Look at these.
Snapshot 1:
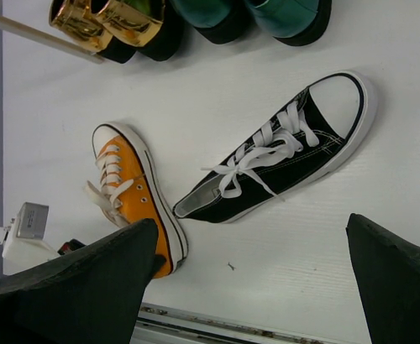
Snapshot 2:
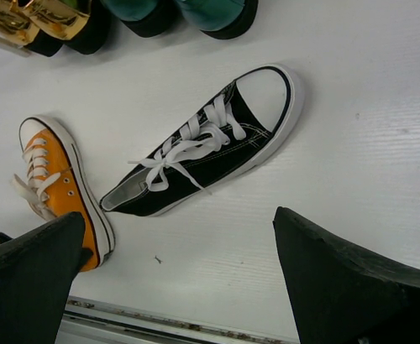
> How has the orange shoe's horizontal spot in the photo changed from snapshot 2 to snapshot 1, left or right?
Right.
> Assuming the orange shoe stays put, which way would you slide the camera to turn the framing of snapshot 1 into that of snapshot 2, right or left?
Right.
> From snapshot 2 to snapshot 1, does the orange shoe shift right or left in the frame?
Right.
